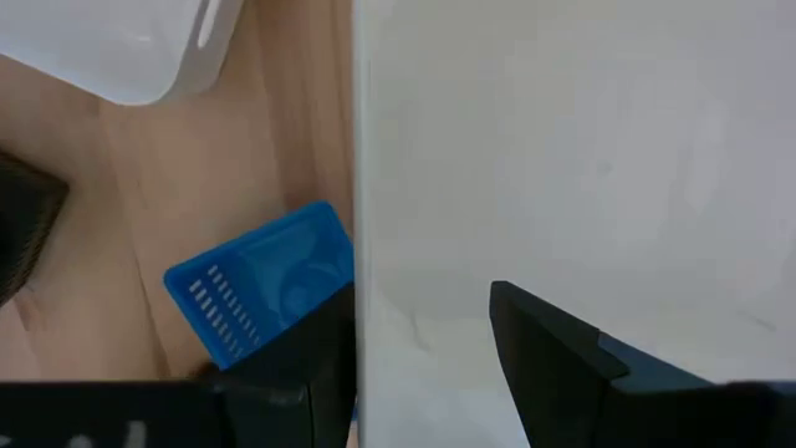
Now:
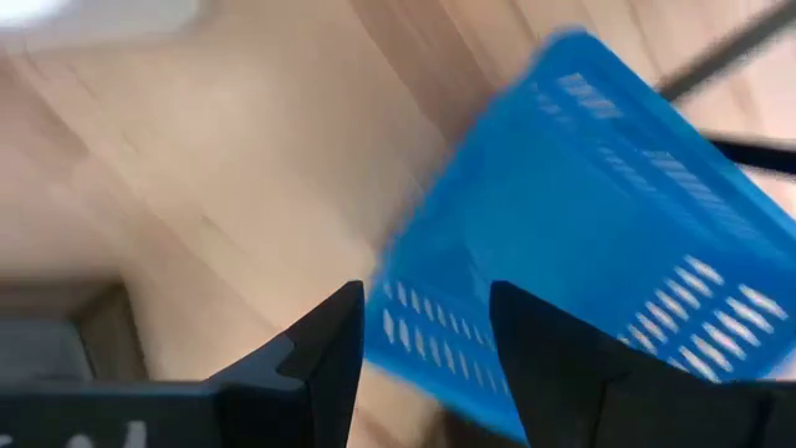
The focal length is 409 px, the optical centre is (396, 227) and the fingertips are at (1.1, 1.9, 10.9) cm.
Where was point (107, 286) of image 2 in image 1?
[60, 183]
